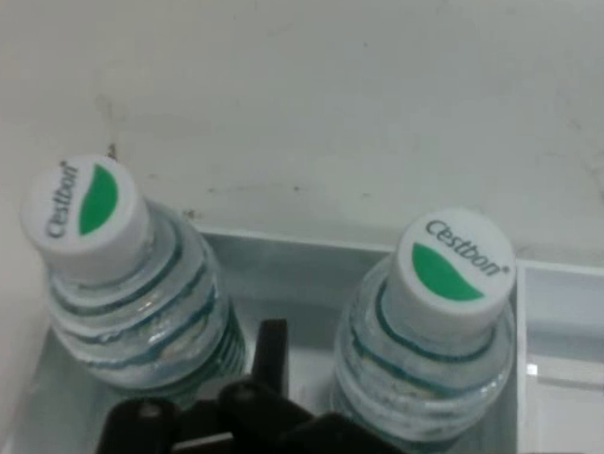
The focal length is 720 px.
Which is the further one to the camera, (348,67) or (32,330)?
(348,67)

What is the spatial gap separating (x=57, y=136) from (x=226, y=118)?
101 mm

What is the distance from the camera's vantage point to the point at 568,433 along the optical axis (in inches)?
13.73

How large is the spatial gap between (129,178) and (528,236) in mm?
262

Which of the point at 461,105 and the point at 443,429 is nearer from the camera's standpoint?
the point at 443,429

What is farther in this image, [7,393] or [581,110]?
[581,110]

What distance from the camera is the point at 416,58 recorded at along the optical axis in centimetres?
45.5

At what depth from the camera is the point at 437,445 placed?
0.251m

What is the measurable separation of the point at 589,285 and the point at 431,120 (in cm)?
15.3

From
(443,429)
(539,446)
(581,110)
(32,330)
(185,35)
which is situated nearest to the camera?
(443,429)

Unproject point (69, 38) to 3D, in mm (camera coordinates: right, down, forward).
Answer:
(-150, -122, 472)

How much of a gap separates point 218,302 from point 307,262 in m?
0.080

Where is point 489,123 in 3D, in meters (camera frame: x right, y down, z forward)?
(0.113, -0.063, 0.431)

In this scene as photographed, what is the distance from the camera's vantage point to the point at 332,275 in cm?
34.6

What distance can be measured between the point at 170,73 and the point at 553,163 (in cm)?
24.0

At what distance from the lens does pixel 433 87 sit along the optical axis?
44.4cm

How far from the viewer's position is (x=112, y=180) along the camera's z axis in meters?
0.201

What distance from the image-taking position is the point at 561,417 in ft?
1.155

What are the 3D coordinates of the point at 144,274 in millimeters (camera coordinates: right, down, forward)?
(-47, 14, 217)

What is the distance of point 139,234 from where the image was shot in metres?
0.204

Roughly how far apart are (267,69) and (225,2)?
0.208 ft

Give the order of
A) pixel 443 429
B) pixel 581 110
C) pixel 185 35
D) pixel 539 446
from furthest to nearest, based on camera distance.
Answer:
pixel 185 35 > pixel 581 110 > pixel 539 446 > pixel 443 429

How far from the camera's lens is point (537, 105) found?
0.436m
